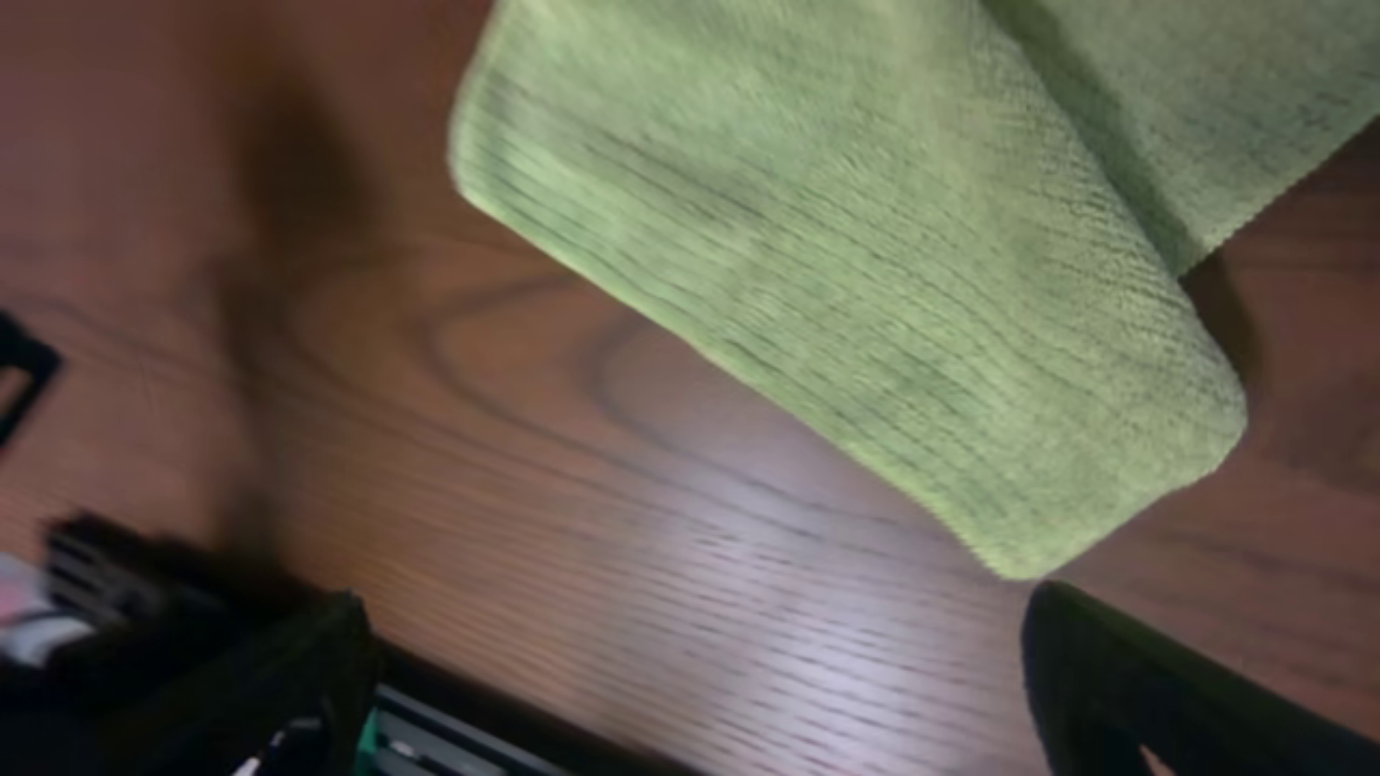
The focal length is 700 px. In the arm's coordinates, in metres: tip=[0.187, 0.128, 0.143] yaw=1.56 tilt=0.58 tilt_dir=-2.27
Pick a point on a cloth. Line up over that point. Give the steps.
Cloth: at (898, 192)
Spot straight below the gripper: (895, 459)
Offset right in the picture: about -0.001 m
Offset up in the picture: about 0.087 m
Picture right, in the arm's axes = (cos(yaw), sin(yaw)) = (cos(1.56), sin(1.56)) = (0.011, 1.000)
Picture up, in the arm's axes = (-sin(yaw), cos(yaw)) = (-1.000, 0.011)
Move = offset right * picture right + offset up * picture up = -0.001 * (0.011, 1.000) + 0.087 * (-1.000, 0.011) = (-0.087, 0.000) m
New position = tip + move = (0.187, 0.128) + (-0.087, 0.000) = (0.100, 0.128) m
Distance to move = sqrt((-0.087)^2 + 0.000^2) = 0.087 m
Already lined up (within 0.02 m)? 0.087 >= 0.02, so no
